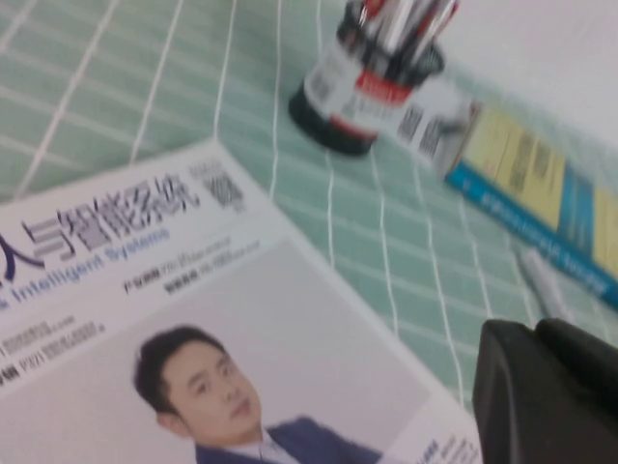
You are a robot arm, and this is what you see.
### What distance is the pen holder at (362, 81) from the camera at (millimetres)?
~445 mm.

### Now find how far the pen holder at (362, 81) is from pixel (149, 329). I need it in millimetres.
~259 mm.

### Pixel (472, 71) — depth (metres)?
~0.793 m.

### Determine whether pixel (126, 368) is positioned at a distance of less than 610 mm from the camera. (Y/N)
Y.

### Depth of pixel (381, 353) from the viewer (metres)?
~0.350 m.

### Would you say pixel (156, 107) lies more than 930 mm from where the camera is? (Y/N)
N.

